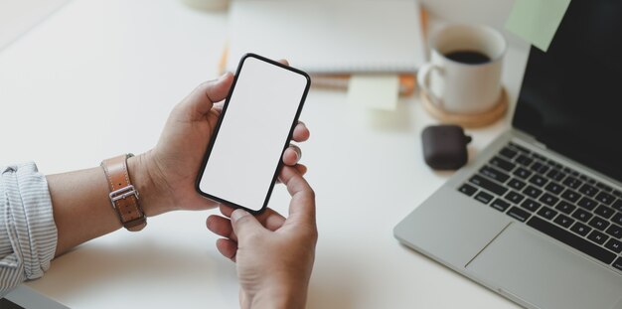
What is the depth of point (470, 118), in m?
1.042
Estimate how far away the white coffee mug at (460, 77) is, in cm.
103.7
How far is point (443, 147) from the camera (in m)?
0.965
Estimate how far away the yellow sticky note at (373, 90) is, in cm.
107.2
